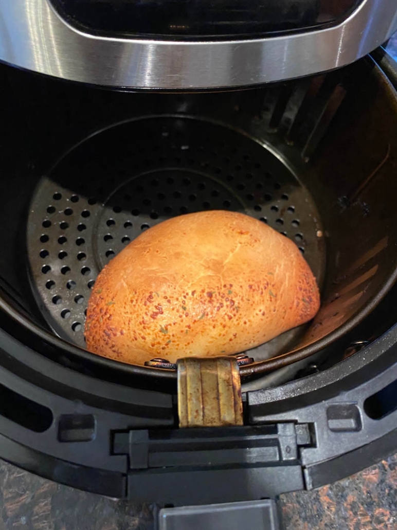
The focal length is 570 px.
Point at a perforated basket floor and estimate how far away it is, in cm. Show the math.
Position in the image: (149, 196)
Edges: (27, 236), (289, 171)
Apparent size = sqrt((289 - 27)^2 + (236 - 171)^2) = 270 px
True size: about 20.9 cm
Distance = focal length * true size / apparent size = 570 * 20.9 / 270 = 44.1 cm
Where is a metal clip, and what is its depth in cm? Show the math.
Position in the image: (209, 392)
Edges: (202, 358), (215, 426)
Apparent size = sqrt((215 - 202)^2 + (426 - 358)^2) = 69 px
True size: about 3.2 cm
Distance = focal length * true size / apparent size = 570 * 3.2 / 69 = 26.4 cm
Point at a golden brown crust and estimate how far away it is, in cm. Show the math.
Position in the image: (199, 289)
Edges: (87, 315), (309, 267)
Apparent size = sqrt((309 - 87)^2 + (315 - 267)^2) = 227 px
True size: about 14.3 cm
Distance = focal length * true size / apparent size = 570 * 14.3 / 227 = 35.9 cm
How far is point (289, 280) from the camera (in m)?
0.371
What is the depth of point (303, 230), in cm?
43.4
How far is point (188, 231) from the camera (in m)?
0.370
